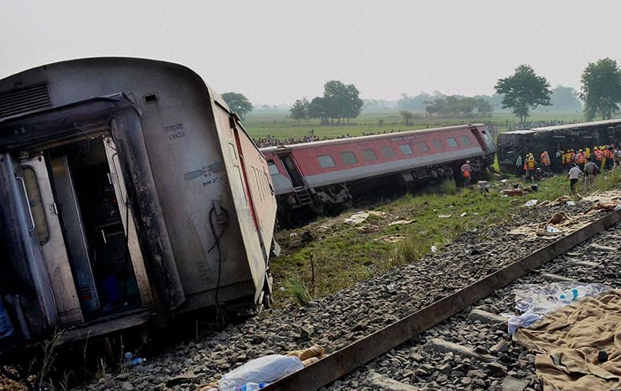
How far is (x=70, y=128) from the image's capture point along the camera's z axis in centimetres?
516

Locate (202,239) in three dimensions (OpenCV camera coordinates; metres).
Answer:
(-1.14, 0.47, 5.39)

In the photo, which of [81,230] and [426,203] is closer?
[81,230]

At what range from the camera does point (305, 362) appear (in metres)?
3.97

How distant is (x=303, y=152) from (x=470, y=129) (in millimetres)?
11389

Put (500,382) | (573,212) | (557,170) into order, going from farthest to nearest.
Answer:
(557,170)
(573,212)
(500,382)

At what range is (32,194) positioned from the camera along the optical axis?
5.42 metres

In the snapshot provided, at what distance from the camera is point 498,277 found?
202 inches

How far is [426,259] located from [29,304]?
16.8 feet

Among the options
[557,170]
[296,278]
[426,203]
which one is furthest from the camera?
[557,170]

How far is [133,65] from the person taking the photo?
5.32 metres

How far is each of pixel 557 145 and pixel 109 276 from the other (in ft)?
71.8

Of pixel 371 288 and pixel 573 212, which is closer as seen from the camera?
pixel 371 288

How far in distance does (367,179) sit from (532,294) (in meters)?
12.8

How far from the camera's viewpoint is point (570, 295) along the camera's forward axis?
4.57 metres

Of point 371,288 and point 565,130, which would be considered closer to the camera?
point 371,288

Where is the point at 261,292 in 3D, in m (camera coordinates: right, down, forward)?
(-0.59, 1.19, 6.13)

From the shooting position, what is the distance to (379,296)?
5.72 meters

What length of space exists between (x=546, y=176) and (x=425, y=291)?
18104 mm

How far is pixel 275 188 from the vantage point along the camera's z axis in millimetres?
14396

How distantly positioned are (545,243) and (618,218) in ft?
5.54

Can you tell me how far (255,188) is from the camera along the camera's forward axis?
25.5 ft

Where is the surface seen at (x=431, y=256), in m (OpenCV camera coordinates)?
(1.92, 0.96, 7.68)
